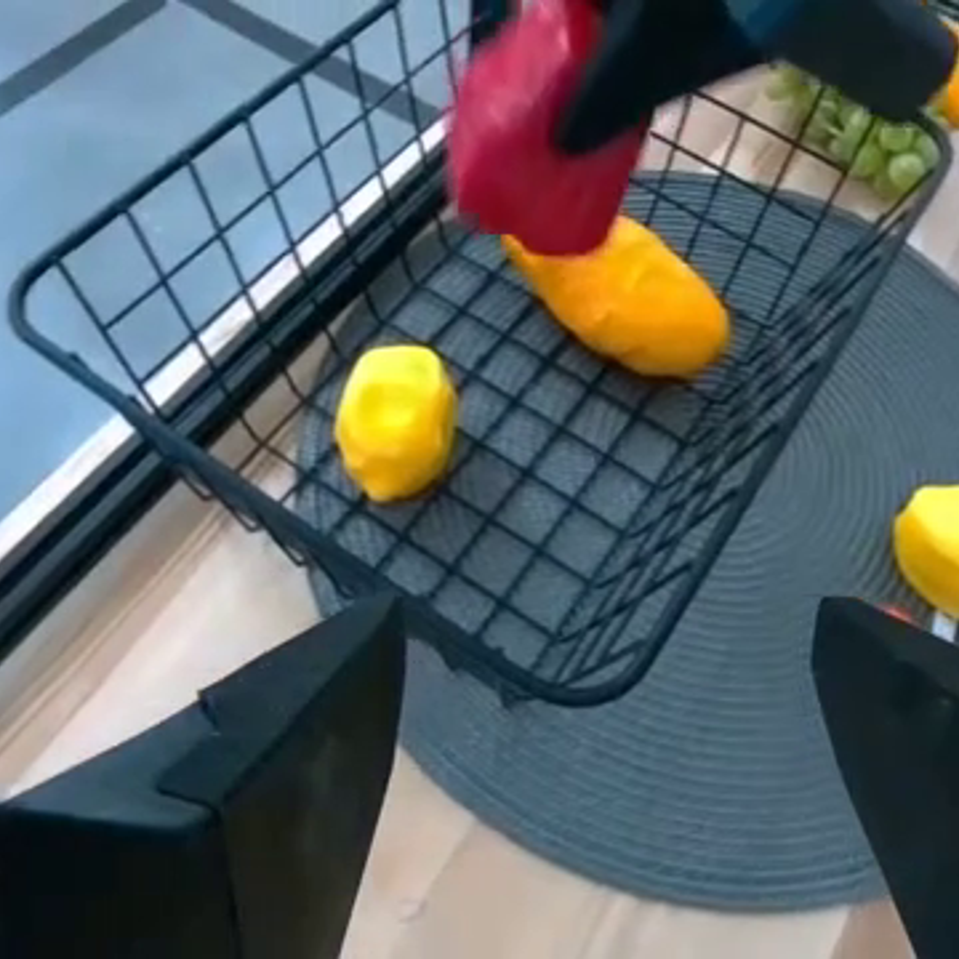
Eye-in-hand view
Operator check: the red pepper at (534,195) left or right of TCP? Answer in a sentence. In the photo, the red pepper at (534,195) is found to the left of the gripper.
In this picture, the lemon at (398,395) is left of the gripper or right? Answer in a sentence. Aligning the TCP with the lemon at (398,395) requires a shift to the left.
Can you tell how far the lemon at (398,395) is from the camera? Tell me briefly. The depth at the lemon at (398,395) is 13.6 inches.
Measure the gap from the fingertips to the basket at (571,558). Answer in a sentence. From the end effector fingertips to the basket it is 10.2 inches.
Project the fingertip-to-red pepper at (534,195) vector onto the approach axis: how long is it? Answer in a sentence. In the pointing direction, the distance still to close between the jaws and the red pepper at (534,195) is 6.9 inches.
